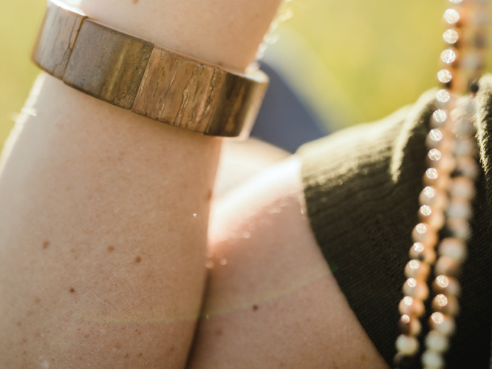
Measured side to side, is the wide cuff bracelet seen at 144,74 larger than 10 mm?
Yes.
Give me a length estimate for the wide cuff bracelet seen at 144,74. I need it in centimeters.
7.0 cm.
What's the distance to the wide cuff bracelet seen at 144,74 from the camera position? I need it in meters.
0.210 m.
